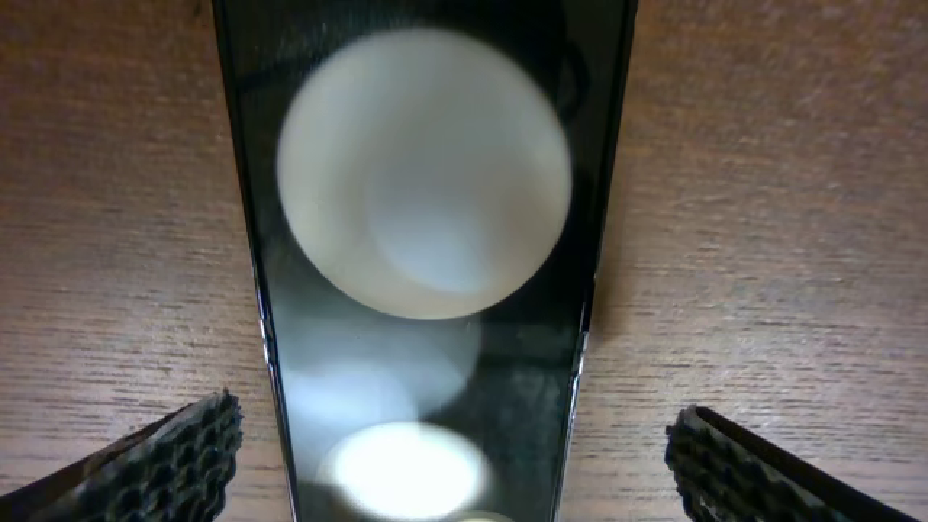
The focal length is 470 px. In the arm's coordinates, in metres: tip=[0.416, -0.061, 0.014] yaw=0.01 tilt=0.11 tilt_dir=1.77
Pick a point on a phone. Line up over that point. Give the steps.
Phone: at (458, 383)
Where the gripper would land: (462, 376)
Offset right in the image ≈ -0.001 m
Offset up in the image ≈ -0.002 m
Image right, in the arm's axes = (cos(yaw), sin(yaw)) = (cos(0.01), sin(0.01)) = (1.000, 0.010)
Image up, in the arm's axes = (-sin(yaw), cos(yaw)) = (-0.010, 1.000)
Move = offset right × image right + offset up × image up = -0.001 × (1.000, 0.010) + (-0.002) × (-0.010, 1.000) = (-0.001, -0.002) m
Goal = tip + move = (0.416, -0.061) + (-0.001, -0.002) = (0.415, -0.063) m
Distance to move = √((-0.001)² + (-0.002)²) = 0.002 m
Lined up before moving (within 0.02 m)? 0.002 < 0.02, so yes
